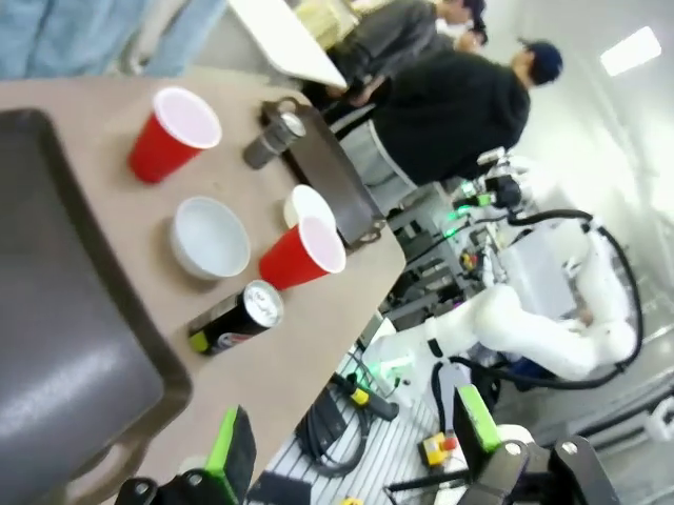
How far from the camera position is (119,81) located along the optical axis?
1.626 feet

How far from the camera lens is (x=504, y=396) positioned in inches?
128.62

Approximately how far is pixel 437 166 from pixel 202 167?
36.98 inches

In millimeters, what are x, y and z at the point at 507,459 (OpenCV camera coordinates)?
(45, 50, 81)

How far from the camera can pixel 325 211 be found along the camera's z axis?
2.252 ft

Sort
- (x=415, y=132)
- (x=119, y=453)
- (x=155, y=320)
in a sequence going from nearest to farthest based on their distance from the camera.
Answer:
1. (x=119, y=453)
2. (x=155, y=320)
3. (x=415, y=132)

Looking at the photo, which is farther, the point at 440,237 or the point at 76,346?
the point at 440,237

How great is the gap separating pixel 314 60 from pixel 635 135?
9.970 ft

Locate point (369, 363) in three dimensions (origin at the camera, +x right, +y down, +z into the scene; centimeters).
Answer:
(10.1, 25.7, 92.9)

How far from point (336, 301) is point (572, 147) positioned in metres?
4.040

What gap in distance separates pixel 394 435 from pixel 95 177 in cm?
84.0

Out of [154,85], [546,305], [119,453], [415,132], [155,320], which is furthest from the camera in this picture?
[546,305]

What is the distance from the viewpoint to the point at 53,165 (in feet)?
1.144

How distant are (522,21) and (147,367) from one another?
4636mm

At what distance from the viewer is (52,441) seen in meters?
0.248

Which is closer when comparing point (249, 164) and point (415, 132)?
point (249, 164)

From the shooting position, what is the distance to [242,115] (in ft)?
2.345

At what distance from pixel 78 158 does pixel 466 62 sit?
3.883 feet

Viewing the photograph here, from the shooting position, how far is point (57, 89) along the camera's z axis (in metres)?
0.387

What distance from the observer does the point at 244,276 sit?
0.527 meters

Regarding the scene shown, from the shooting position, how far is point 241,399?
42.3cm

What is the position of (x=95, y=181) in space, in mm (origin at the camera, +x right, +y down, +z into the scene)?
(-285, -97, 401)

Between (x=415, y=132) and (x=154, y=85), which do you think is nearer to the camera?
(x=154, y=85)
